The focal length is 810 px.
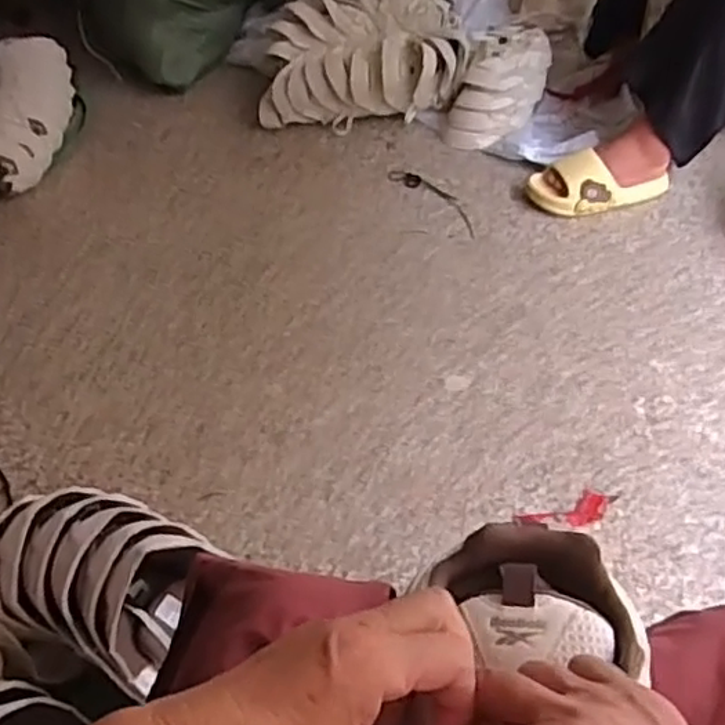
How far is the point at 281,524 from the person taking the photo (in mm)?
959

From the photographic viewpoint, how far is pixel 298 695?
29.8 cm

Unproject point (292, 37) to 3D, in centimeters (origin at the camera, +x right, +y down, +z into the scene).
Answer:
(-13.6, -62.5, 157.0)

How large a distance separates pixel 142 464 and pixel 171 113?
0.867 m

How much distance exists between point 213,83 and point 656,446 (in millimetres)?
1180

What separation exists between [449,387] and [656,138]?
0.667 metres

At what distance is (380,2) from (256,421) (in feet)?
3.316

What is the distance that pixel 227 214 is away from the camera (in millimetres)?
1376

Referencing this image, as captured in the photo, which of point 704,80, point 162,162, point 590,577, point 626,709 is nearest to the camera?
point 626,709

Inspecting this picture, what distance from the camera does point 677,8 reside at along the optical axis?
1325 mm

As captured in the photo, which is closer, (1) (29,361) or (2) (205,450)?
(2) (205,450)

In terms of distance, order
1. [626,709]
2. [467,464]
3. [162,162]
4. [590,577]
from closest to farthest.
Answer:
[626,709] < [590,577] < [467,464] < [162,162]

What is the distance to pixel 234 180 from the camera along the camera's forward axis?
145.1 cm

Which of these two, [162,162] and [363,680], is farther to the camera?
[162,162]

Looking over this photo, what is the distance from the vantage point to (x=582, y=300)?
1.236 metres

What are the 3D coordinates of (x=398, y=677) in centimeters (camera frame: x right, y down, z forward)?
(1.4, 12.1, 30.9)

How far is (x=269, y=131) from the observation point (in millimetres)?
1557

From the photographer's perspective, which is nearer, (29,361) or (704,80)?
(29,361)

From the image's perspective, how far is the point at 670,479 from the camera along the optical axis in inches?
39.36

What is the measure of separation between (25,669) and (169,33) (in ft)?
4.097

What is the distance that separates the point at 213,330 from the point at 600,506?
59.3cm

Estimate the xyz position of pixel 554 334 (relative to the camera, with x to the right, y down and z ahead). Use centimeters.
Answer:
(27.8, -4.0, 117.3)

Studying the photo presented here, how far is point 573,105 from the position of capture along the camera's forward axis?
1606mm
